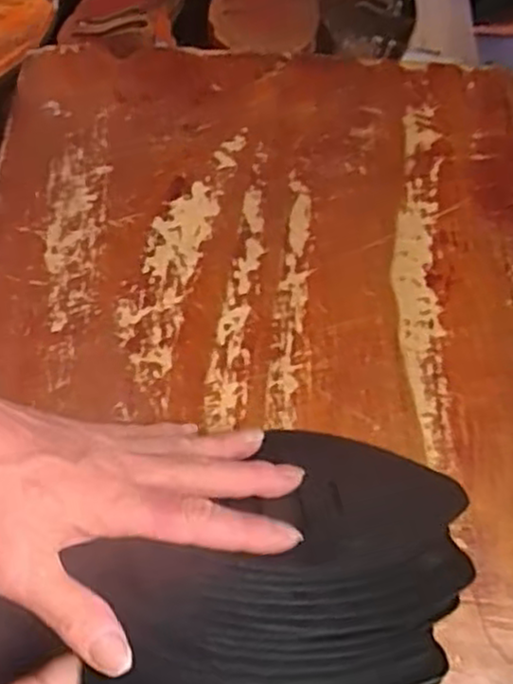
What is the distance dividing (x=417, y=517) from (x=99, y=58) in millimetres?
377

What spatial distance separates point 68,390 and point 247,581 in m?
0.159

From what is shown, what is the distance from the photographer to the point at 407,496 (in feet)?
1.247

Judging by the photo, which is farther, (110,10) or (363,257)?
(110,10)

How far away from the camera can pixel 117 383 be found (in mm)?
410

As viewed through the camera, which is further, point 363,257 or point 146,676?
point 363,257

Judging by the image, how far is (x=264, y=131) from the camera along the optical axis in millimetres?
497

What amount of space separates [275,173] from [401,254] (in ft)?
0.317

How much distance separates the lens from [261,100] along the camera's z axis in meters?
0.506

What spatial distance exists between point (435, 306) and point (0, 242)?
27.5cm

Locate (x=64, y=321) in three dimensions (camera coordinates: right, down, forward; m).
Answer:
(-0.119, -0.013, 0.424)

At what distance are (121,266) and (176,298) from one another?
0.135 ft

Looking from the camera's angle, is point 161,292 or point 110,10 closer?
point 161,292

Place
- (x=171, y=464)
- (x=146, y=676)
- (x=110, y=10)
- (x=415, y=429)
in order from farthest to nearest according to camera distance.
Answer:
1. (x=110, y=10)
2. (x=415, y=429)
3. (x=171, y=464)
4. (x=146, y=676)

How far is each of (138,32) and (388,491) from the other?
452 mm

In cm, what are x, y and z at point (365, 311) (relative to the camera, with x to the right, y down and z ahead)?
(6.1, -1.8, 44.7)

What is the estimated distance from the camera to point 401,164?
49.8 cm

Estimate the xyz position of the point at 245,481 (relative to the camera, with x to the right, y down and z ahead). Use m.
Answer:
(-0.008, 0.068, 0.352)

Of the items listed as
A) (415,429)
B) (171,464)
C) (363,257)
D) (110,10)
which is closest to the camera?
(171,464)

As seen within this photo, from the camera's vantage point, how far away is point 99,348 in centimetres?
41.9

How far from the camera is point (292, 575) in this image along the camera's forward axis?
320 millimetres

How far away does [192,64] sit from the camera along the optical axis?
51.3cm

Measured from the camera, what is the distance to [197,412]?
408 millimetres
